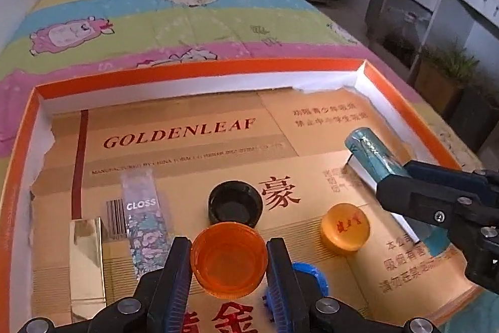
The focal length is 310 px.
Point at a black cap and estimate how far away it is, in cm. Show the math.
Position in the image: (235, 204)
Edge pixels: (208, 200), (262, 206)
Apparent span = sqrt((262 - 208)**2 + (206 - 200)**2) = 54 px
Real span ~ 3.0 cm
Depth = focal length * real span / apparent span = 310 * 3.0 / 54 = 17.2 cm
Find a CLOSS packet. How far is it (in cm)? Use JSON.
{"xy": [147, 223], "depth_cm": 14.8}
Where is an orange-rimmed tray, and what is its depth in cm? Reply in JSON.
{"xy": [186, 75], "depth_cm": 24.0}
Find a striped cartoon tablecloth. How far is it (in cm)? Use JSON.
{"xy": [162, 21], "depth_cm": 36.8}
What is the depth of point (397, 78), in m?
0.340
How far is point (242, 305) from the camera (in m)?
0.146
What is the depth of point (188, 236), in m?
0.166
